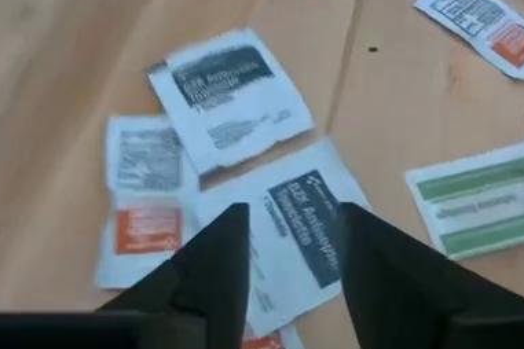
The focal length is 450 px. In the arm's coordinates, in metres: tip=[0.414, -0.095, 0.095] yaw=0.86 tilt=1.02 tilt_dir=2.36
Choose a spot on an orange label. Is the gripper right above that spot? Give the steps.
Orange label: at (149, 226)
Spot straight below the gripper: (272, 289)
Offset right in the picture ≈ -0.041 m
Offset up in the picture ≈ 0.020 m
Picture right, in the arm's axes = (cos(yaw), sin(yaw)) = (cos(0.86), sin(0.86)) = (0.652, 0.758)
Picture up, in the arm's axes = (-sin(yaw), cos(yaw)) = (-0.758, 0.652)
Move = offset right × picture right + offset up × picture up = -0.041 × (0.652, 0.758) + 0.020 × (-0.758, 0.652) = (-0.042, -0.018) m
Target = tip + move = (0.414, -0.095) + (-0.042, -0.018) = (0.372, -0.113) m
Length of the move = √((-0.042)² + (-0.018)²) = 0.046 m
Lined up (within 0.02 m)? 0.046 ≥ 0.02, so no
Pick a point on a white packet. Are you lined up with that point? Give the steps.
White packet: at (458, 2)
Spot straight below the gripper: (272, 289)
Offset right in the picture ≈ 0.085 m
Offset up in the picture ≈ 0.126 m
Picture right, in the arm's axes = (cos(yaw), sin(yaw)) = (cos(0.86), sin(0.86)) = (0.652, 0.758)
Picture up, in the arm's axes = (-sin(yaw), cos(yaw)) = (-0.758, 0.652)
Move = offset right × picture right + offset up × picture up = 0.085 × (0.652, 0.758) + 0.126 × (-0.758, 0.652) = (-0.040, 0.147) m
Target = tip + move = (0.414, -0.095) + (-0.040, 0.147) = (0.374, 0.052) m
Length of the move = √((-0.040)² + 0.147²) = 0.152 m
Lined up (within 0.02 m)? 0.152 ≥ 0.02, so no
